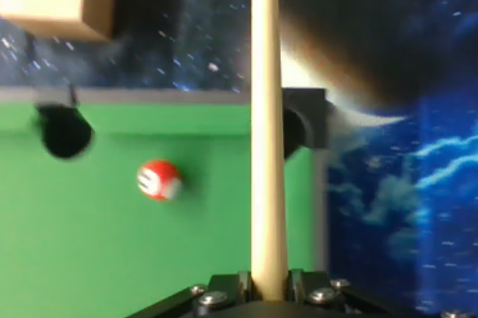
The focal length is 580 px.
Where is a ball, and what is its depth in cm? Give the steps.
Location: (156, 176)
Edges: (144, 164), (174, 195)
Apparent size = sqrt((174 - 144)**2 + (195 - 164)**2) = 43 px
True size ~ 2.7 cm
Distance = focal length * true size / apparent size = 580 * 2.7 / 43 = 36.4 cm
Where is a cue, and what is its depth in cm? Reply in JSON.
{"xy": [268, 228], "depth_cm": 16.9}
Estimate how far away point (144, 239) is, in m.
0.38
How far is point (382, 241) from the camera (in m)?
0.42
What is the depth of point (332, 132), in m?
0.43
